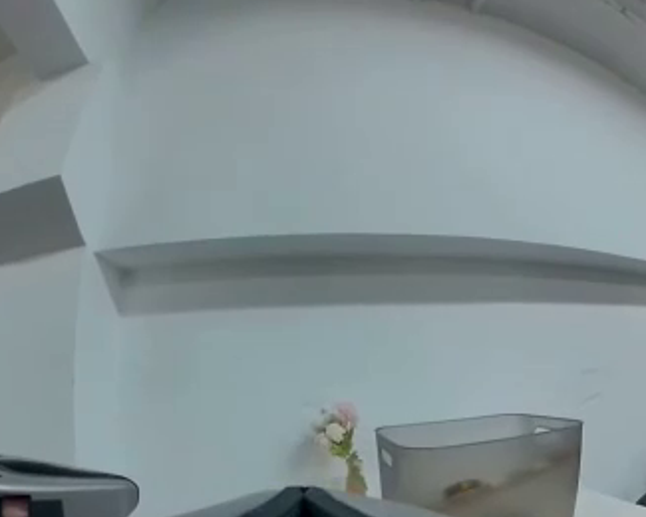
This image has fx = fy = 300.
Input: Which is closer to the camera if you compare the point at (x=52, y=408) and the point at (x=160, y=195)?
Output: The point at (x=52, y=408)
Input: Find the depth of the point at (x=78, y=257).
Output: 27.2 inches
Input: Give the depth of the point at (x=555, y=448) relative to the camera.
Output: 14.2 inches
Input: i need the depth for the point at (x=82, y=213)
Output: 27.9 inches
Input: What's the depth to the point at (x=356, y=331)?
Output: 34.1 inches
